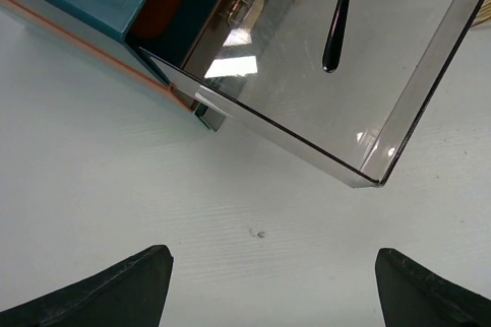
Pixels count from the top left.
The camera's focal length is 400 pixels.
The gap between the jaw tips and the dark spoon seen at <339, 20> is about 18.6 cm.
